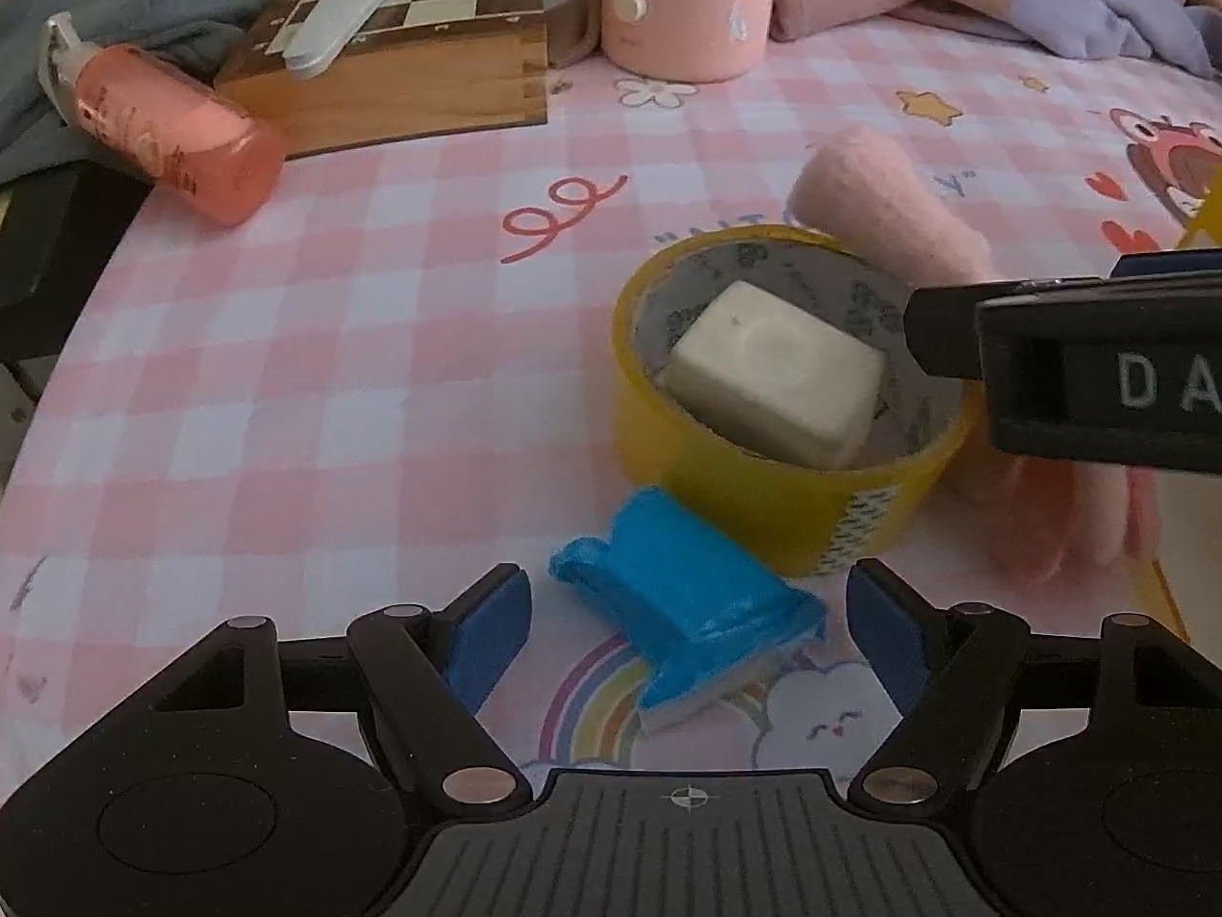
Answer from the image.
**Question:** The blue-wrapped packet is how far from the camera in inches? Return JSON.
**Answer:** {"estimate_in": 5.7}

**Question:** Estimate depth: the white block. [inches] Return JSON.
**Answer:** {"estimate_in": 5.7}

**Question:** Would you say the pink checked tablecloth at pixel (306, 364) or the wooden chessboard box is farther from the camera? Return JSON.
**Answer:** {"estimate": "wooden chessboard box"}

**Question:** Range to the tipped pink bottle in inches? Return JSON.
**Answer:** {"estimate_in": 8.1}

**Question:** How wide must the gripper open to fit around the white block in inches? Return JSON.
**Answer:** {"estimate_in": 1.7}

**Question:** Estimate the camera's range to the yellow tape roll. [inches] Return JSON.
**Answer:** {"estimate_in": 5.7}

